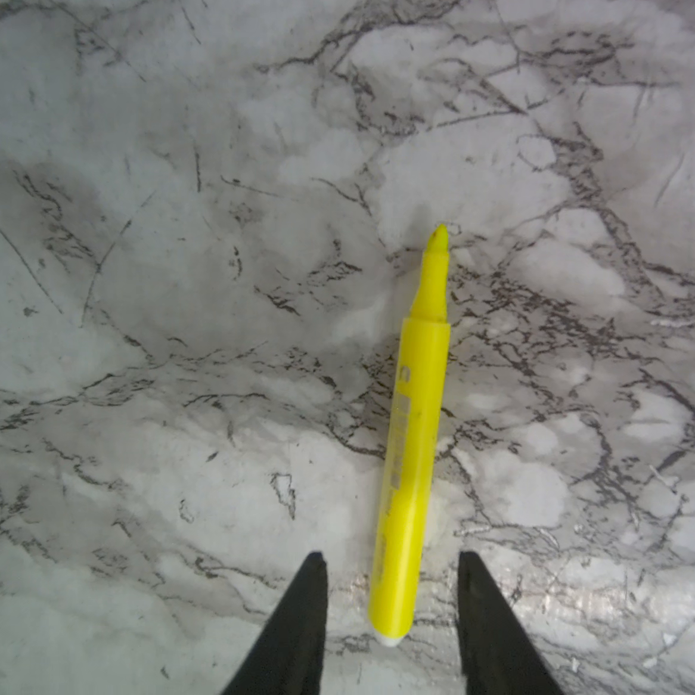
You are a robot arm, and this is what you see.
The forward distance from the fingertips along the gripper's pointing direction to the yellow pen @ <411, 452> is 30 mm.
